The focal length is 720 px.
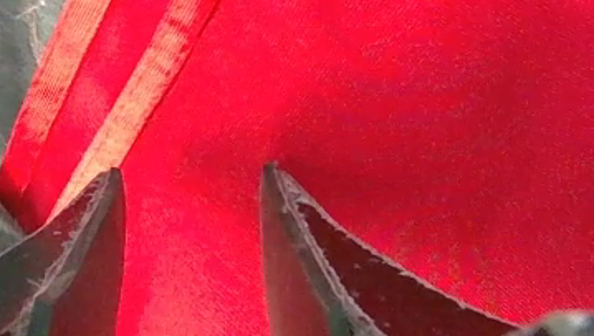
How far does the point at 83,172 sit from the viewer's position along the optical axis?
15.9cm

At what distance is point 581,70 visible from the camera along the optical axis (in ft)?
0.41

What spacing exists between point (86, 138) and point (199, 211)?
3.0cm

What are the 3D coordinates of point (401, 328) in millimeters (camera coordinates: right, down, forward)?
(10, 16, 75)

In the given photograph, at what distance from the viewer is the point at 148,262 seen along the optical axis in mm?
164

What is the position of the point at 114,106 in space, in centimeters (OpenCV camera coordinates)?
(-4.0, -1.3, 15.3)

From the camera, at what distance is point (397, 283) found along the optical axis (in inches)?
3.62

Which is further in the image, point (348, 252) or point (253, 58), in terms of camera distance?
point (253, 58)

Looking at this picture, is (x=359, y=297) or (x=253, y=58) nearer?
(x=359, y=297)

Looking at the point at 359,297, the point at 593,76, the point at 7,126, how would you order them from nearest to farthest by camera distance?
the point at 359,297 → the point at 593,76 → the point at 7,126

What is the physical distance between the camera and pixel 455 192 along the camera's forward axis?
5.44 inches

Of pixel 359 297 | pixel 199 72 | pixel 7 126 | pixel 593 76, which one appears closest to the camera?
pixel 359 297

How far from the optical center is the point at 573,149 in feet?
0.42

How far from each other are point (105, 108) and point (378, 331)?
10.0 cm

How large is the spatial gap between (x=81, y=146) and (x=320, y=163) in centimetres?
5.4

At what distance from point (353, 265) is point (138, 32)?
76 mm

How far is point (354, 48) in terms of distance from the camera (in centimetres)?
13.5

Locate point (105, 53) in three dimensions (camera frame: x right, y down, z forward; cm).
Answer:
(-4.1, -2.5, 14.9)

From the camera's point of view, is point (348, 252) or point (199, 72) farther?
point (199, 72)

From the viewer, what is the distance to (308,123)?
14.4 centimetres

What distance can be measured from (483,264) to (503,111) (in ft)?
0.10

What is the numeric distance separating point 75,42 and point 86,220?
0.06 meters

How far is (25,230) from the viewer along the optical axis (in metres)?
0.17
